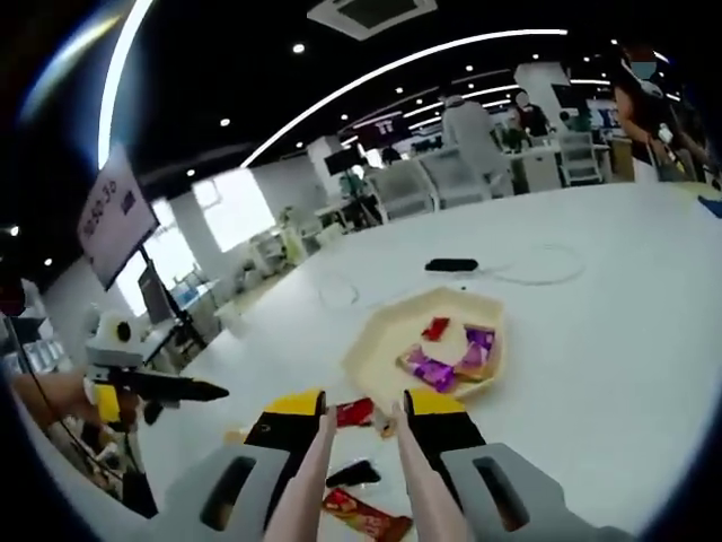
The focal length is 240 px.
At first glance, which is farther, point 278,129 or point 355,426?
point 278,129

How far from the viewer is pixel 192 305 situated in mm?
1685

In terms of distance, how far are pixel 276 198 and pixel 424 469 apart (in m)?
5.84

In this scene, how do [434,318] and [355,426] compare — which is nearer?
[355,426]

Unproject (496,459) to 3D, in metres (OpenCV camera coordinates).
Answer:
(0.039, 0.053, 0.048)

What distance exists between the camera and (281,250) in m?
4.36

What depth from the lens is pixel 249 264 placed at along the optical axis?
15.133 feet

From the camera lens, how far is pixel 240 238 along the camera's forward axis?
14.882 ft

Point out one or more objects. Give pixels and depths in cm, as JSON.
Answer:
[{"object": "cream container", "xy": [389, 344], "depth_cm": 33.2}]

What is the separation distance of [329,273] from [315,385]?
1.505 feet

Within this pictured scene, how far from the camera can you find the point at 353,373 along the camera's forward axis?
0.931ft

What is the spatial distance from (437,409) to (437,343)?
0.23m

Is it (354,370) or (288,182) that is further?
(288,182)

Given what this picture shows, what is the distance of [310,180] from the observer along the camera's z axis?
5.73 metres

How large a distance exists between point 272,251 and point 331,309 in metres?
4.25

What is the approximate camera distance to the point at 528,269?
1.133 feet

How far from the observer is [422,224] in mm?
834

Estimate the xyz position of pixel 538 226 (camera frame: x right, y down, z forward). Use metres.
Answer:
(0.421, -0.131, 0.458)
